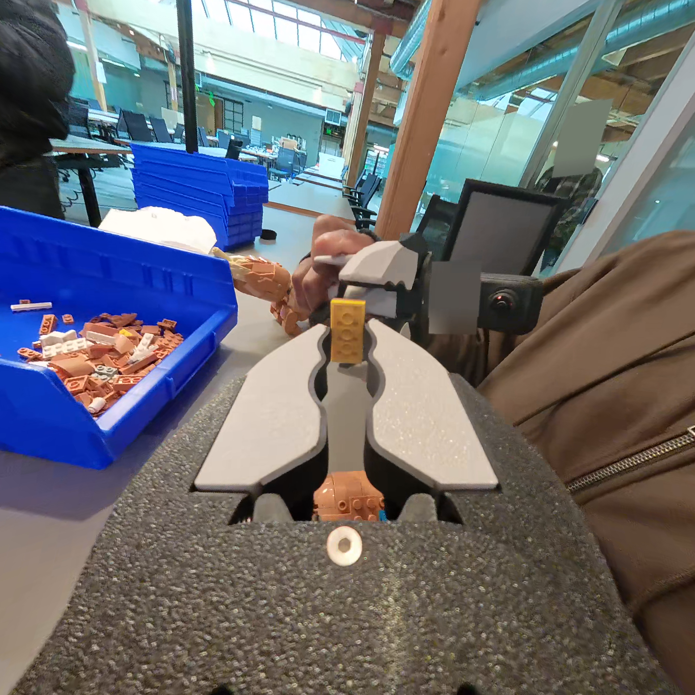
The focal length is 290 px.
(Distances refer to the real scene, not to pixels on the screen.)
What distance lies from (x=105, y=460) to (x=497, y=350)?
434 millimetres

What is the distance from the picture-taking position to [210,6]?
15.725 ft

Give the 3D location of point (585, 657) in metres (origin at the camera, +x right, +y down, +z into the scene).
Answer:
(0.031, 0.041, 0.038)

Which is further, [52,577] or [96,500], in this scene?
[96,500]

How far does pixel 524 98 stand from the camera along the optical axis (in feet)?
10.463

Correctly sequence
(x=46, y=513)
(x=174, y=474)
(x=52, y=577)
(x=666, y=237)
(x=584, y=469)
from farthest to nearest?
(x=666, y=237) → (x=584, y=469) → (x=46, y=513) → (x=52, y=577) → (x=174, y=474)

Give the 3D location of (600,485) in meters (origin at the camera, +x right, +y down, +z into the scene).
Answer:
(0.187, 0.102, 0.215)

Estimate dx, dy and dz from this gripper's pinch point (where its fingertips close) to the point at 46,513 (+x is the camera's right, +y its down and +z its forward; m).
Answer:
(-0.187, 0.113, 0.037)

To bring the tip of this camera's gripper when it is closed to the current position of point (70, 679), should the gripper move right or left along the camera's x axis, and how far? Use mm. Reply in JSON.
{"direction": "left", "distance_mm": 35}

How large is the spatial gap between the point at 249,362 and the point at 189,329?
3.58 inches

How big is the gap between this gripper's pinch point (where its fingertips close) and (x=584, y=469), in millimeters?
228

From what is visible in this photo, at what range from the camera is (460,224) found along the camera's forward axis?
0.813 m

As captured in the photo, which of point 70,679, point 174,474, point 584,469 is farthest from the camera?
point 584,469

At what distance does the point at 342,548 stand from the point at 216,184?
0.912 meters

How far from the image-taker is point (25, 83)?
654 mm

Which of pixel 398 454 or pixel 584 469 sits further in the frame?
pixel 584 469

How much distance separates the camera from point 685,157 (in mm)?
1502

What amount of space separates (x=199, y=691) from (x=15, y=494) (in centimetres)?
25.0

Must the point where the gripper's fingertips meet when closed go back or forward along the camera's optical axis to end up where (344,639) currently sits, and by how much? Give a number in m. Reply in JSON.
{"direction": "back", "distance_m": 0.104}

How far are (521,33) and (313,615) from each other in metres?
4.730

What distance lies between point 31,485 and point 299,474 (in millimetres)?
240

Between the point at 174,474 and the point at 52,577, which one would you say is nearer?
the point at 174,474

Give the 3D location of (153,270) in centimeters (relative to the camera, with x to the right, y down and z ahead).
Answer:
(-22.0, -8.7, 33.0)

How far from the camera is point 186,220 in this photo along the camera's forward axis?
0.631 meters

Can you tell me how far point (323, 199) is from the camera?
7.309ft

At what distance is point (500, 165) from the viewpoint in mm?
3036

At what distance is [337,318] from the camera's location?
0.141 m
